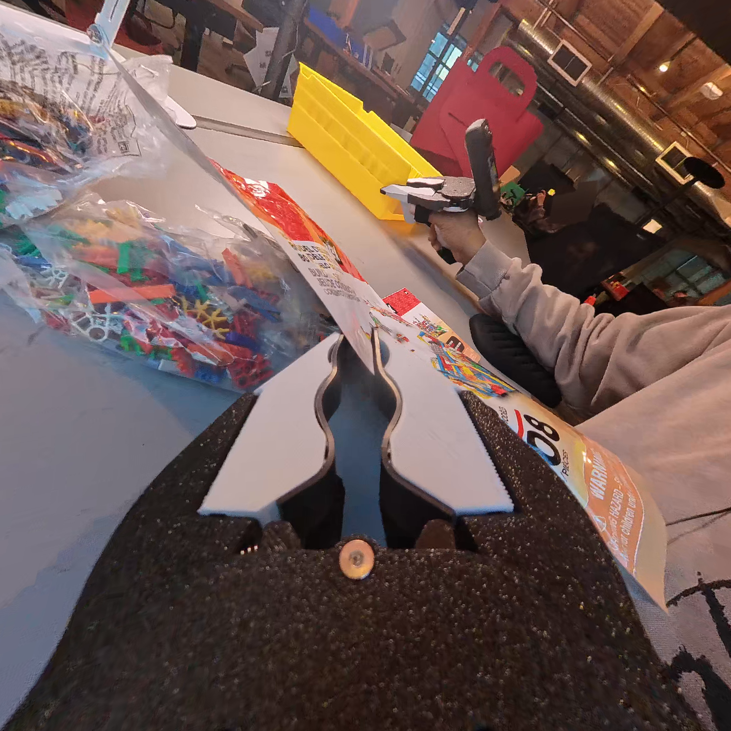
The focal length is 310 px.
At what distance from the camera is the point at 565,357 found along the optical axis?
462 millimetres

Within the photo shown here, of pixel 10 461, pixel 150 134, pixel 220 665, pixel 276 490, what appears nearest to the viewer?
pixel 220 665

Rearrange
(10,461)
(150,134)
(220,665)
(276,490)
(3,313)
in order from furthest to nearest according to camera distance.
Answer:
(150,134), (3,313), (10,461), (276,490), (220,665)

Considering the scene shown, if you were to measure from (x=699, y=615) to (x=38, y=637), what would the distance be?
1.090 ft

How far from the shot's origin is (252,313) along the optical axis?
0.198 metres

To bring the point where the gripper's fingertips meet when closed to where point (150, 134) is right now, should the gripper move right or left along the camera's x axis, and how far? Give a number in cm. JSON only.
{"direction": "left", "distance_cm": 13.1}

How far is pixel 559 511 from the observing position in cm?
6.4

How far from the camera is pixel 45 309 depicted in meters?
0.156

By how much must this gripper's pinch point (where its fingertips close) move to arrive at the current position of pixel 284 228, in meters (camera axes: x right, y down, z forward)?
(-0.043, -0.059, 0.012)

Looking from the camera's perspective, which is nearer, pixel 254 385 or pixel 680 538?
pixel 254 385

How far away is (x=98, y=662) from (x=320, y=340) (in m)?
0.173

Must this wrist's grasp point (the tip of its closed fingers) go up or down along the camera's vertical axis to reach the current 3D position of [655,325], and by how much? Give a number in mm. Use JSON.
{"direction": "up", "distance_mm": 37}

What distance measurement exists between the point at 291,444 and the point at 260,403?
0.066ft

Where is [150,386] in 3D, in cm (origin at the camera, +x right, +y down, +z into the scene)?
(-11.7, 1.2, 16.7)

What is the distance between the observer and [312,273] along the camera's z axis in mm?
148

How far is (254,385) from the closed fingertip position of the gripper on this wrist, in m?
0.085

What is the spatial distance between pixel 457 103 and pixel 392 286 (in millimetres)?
892

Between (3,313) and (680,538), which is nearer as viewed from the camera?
(3,313)

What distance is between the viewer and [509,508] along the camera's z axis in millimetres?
64

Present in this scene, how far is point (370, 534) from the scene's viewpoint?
0.185m

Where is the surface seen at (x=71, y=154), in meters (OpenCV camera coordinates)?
(-0.165, -0.119, 0.172)

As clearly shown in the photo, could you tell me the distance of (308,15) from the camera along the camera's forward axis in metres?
2.420

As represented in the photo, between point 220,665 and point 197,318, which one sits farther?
point 197,318

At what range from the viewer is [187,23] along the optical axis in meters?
1.540

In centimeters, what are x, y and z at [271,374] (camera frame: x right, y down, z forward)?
(-6.1, 0.6, 20.0)

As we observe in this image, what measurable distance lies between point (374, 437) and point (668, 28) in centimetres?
741.3

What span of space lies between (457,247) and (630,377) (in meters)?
0.303
